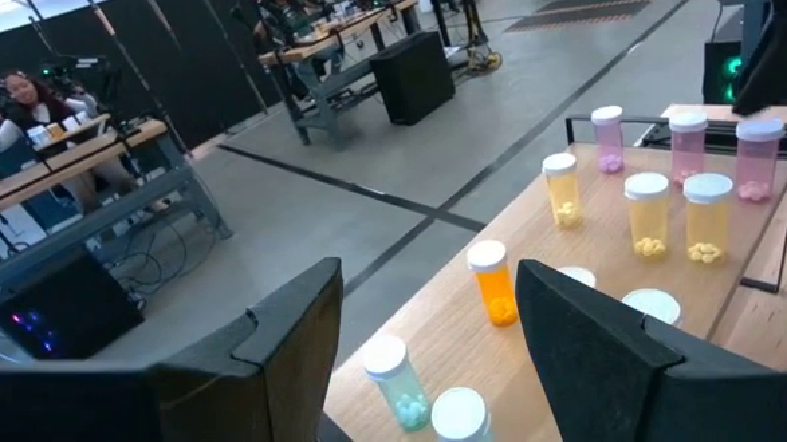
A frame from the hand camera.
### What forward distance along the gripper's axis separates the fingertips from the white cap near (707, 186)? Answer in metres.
0.166 m

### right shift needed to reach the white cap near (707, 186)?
yep

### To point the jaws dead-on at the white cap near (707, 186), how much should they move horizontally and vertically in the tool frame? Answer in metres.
0.186 m to the right; 0.028 m down

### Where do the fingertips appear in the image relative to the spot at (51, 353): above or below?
above

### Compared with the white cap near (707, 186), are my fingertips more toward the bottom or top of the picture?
bottom

